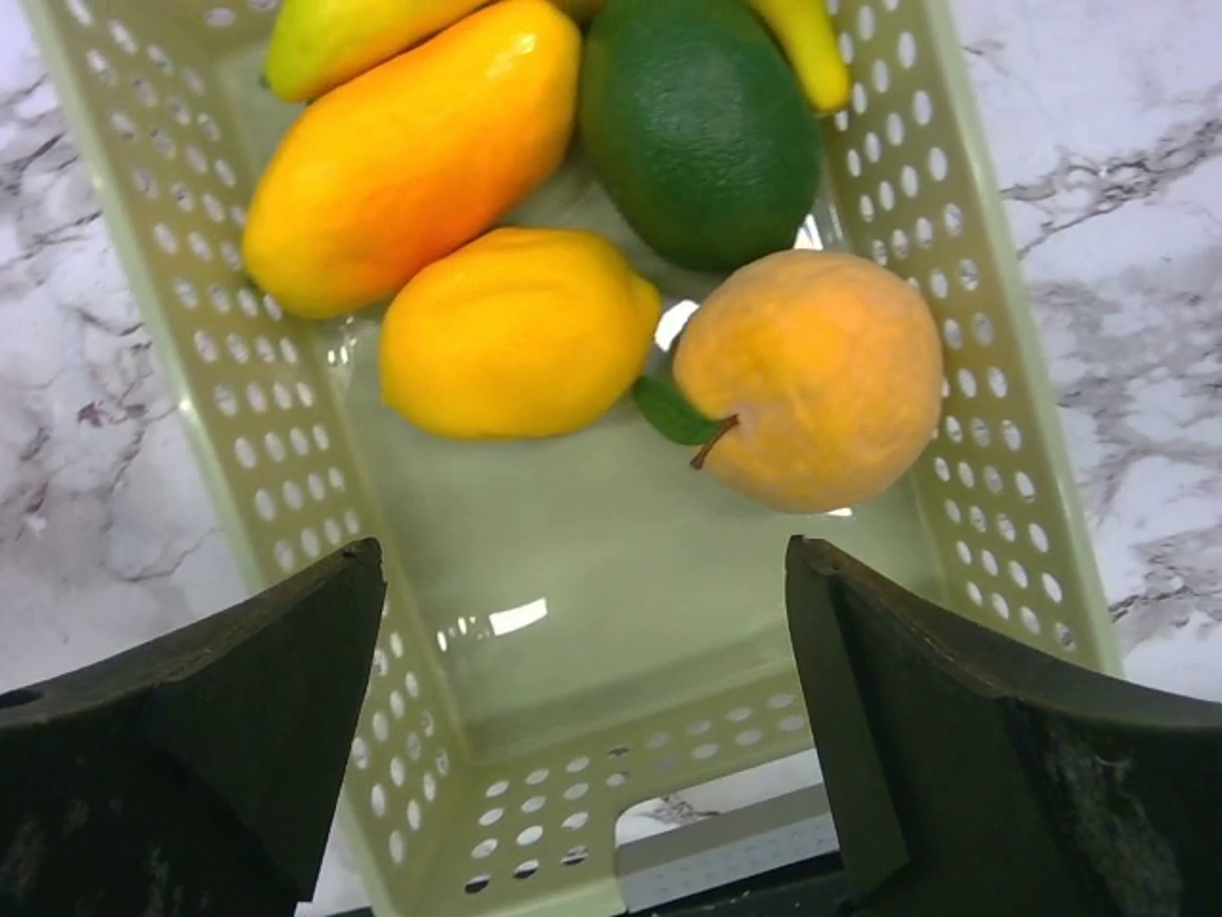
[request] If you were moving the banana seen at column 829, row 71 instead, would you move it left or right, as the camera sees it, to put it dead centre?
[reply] left
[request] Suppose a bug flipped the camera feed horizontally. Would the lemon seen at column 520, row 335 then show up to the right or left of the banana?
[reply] right
